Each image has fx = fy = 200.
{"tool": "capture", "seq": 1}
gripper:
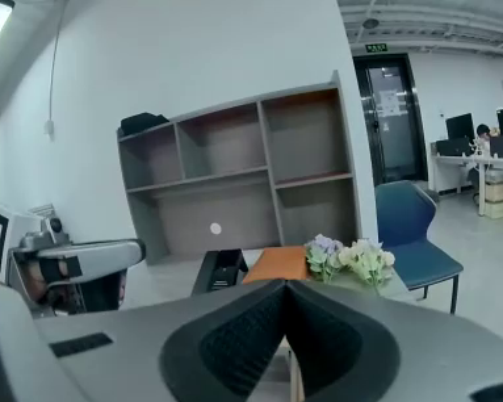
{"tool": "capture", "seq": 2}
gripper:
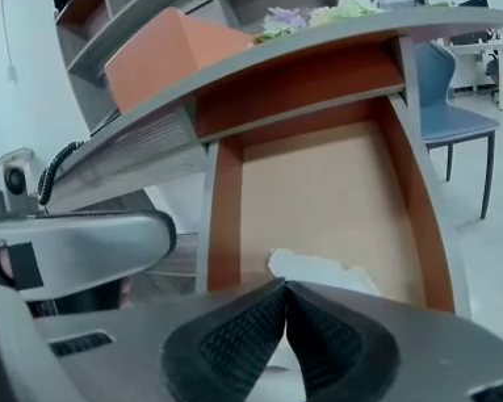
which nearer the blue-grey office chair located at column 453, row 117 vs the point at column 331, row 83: the point at column 331, row 83
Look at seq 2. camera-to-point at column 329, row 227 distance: 7.3 inches
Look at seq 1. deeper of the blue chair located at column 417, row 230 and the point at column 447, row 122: the point at column 447, row 122
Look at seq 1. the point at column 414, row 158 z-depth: 103.5 inches
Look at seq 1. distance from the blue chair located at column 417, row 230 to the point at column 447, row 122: 98.3 inches
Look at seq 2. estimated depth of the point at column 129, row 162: 10.0 inches
